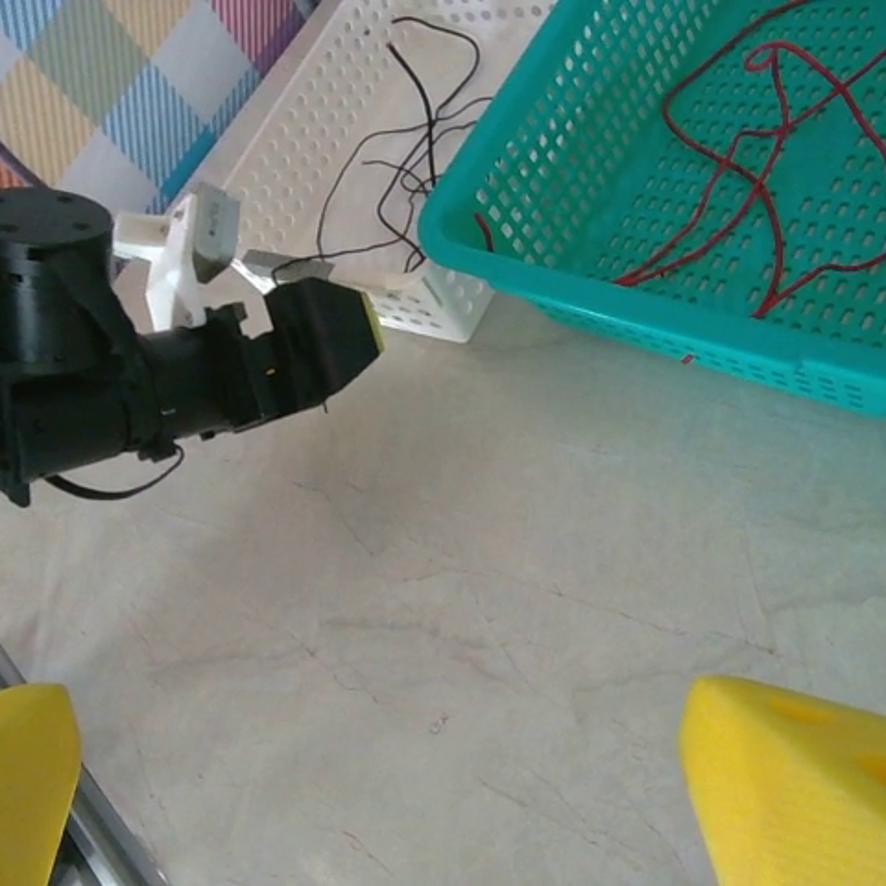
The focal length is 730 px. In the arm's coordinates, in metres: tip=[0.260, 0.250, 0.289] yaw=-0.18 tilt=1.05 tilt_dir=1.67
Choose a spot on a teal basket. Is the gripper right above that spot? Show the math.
Teal basket: pixel (576, 174)
Where the gripper would land: (661, 822)
Gap right in the picture ≈ 0.027 m, ignoring height (the point only appears left of the landing spot because of the viewpoint)
Gap up in the picture ≈ 0.338 m
Picture right, in the arm's axes = (cos(yaw), sin(yaw)) = (cos(-0.18), sin(-0.18)) = (0.984, -0.179)
Picture up, in the arm's axes = (-sin(yaw), cos(yaw)) = (0.179, 0.984)
Move = gap right × picture right + gap up × picture up = 0.027 × (0.984, -0.179) + 0.338 × (0.179, 0.984) = (0.087, 0.328) m
Goal = tip + move = (0.260, 0.250) + (0.087, 0.328) = (0.347, 0.578) m
Distance to move = √(0.087² + 0.328²) = 0.339 m
Lined up (within 0.02 m)? 0.339 ≥ 0.02, so no
